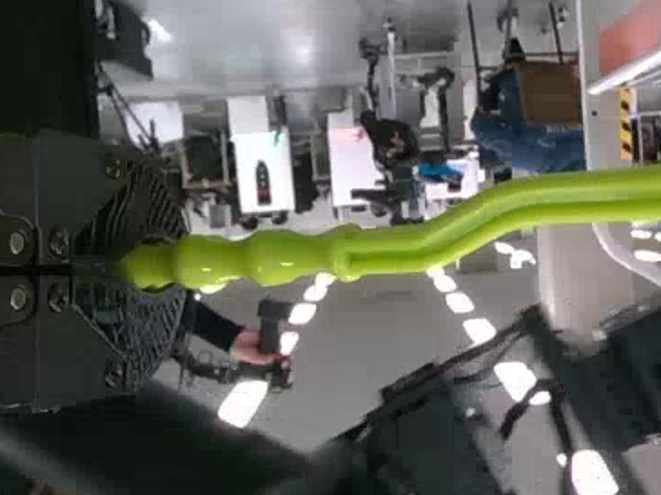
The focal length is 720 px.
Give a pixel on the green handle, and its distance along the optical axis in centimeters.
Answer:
[571, 191], 16.7 centimeters

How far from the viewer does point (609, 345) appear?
0.904ft

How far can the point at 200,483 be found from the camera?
340 mm

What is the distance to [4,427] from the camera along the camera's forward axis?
387mm

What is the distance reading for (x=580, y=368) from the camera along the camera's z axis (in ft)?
0.905
